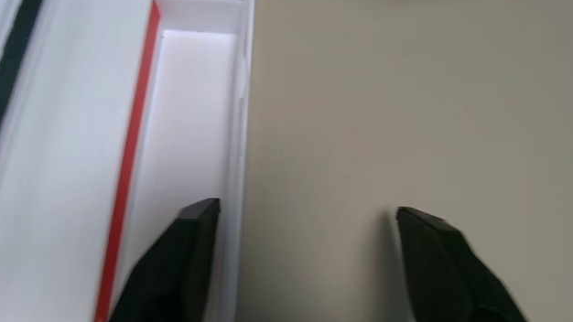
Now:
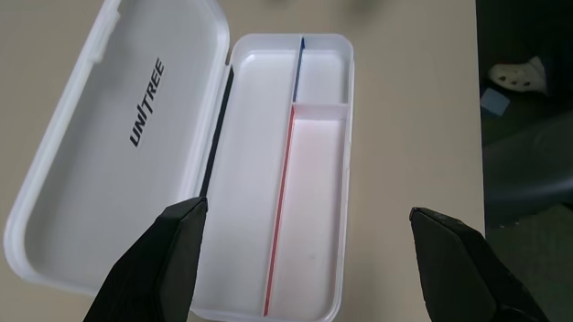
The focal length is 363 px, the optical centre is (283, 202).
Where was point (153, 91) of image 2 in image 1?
out of view
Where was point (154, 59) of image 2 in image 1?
out of view
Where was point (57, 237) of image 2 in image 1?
out of view
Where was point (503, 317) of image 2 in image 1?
on the gripper
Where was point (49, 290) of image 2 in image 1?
out of view
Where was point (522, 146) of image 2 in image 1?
out of view
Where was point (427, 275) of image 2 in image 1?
on the gripper
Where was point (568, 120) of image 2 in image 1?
out of view
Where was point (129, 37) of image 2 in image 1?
out of view
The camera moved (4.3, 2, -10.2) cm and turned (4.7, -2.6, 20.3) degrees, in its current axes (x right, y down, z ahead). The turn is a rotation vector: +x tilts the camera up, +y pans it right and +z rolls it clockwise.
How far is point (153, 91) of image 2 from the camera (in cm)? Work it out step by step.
In image 1: out of view, so can't triangulate
Estimated depth: about 19.5 cm
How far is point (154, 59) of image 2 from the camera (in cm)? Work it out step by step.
In image 1: out of view, so can't triangulate
Estimated depth: about 19.6 cm
